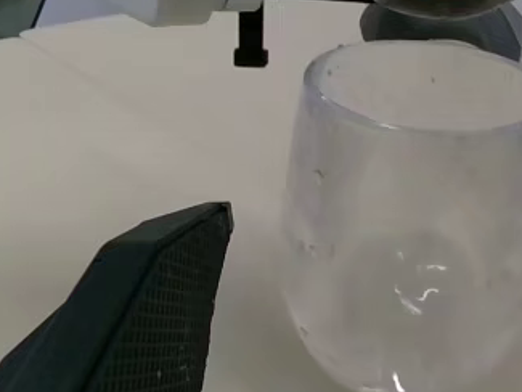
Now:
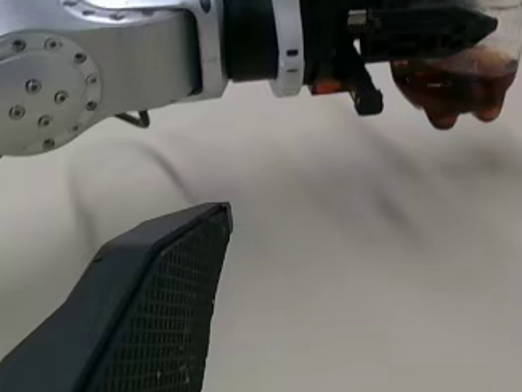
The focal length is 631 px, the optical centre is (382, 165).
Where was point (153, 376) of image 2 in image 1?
on the gripper
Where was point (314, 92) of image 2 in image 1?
moved
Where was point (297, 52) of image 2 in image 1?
moved
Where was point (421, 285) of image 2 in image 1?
hidden
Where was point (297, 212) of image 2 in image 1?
out of view
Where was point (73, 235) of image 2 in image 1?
out of view
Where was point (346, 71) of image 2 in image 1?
moved
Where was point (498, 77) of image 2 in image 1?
moved
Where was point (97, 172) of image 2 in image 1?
out of view
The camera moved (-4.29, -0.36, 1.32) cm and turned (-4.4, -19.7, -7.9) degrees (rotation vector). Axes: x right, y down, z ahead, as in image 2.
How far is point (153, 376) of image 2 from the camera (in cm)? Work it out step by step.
Match in image 1: it moves with the camera, so can't triangulate
Estimated depth ≈ 7.0 cm
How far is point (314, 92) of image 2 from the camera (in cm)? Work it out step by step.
Match in image 1: it moved, so can't triangulate
Estimated depth ≈ 33.1 cm
